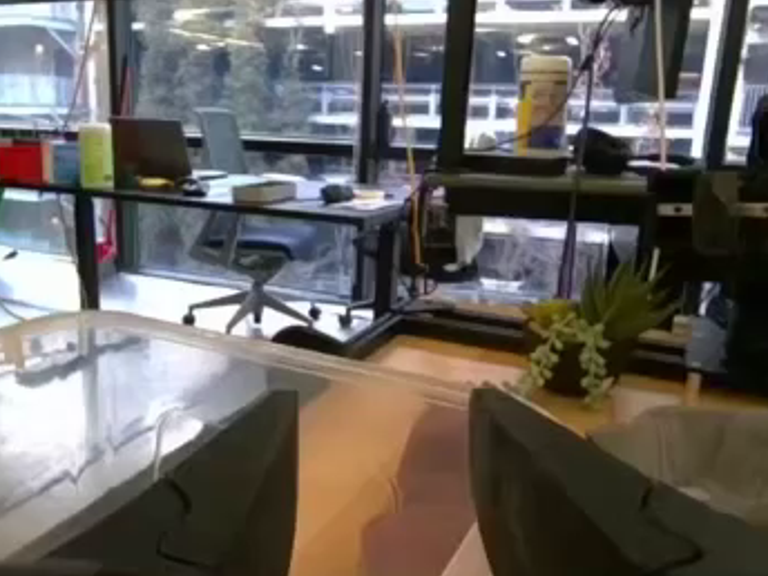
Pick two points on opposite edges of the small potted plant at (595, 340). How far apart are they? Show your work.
True size ≈ 8.4 cm
Opposite edges: (549, 302), (623, 364)
Apparent size = sqrt((623 - 549)^2 + (364 - 302)^2) = 97 px
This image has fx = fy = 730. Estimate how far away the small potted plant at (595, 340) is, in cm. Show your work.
Distance = focal length * true size / apparent size = 730 * 8.4 / 97 = 63.2 cm
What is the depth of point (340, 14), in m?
3.573
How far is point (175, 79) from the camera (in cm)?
403.6
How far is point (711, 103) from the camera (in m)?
3.175
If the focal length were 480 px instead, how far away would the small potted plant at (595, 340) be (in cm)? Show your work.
Distance = focal length * true size / apparent size = 480 * 8.4 / 97 = 41.6 cm
